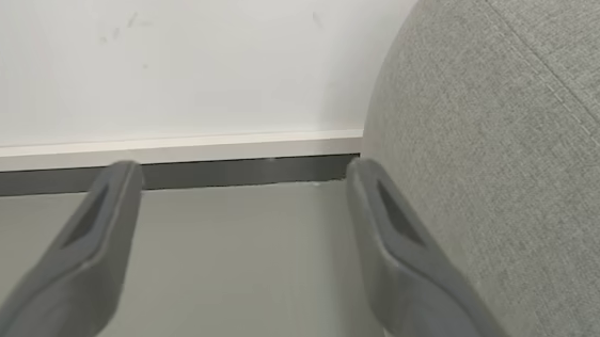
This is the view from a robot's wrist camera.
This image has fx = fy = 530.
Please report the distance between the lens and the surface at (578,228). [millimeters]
Roughly 178 mm
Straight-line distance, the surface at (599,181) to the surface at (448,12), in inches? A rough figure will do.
Roughly 6 in
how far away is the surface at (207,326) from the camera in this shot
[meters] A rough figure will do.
Roughly 0.48 m
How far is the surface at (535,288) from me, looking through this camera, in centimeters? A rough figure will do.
Roughly 19 cm
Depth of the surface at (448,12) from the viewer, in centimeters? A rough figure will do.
Roughly 28 cm
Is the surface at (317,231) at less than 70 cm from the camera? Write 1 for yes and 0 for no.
1
